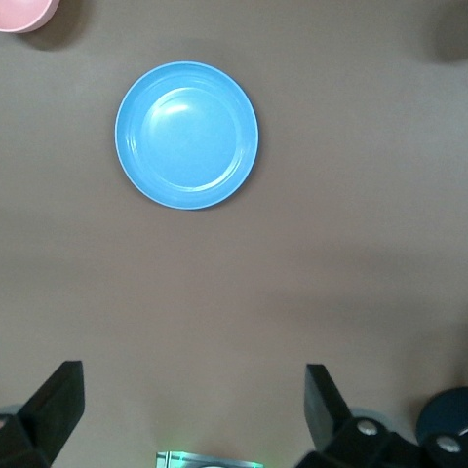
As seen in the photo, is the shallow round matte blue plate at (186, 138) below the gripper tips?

No.

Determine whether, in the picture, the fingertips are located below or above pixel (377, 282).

The fingertips appear below pixel (377, 282) in the picture.

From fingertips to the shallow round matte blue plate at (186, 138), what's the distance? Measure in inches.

Distance is 16.8 inches.

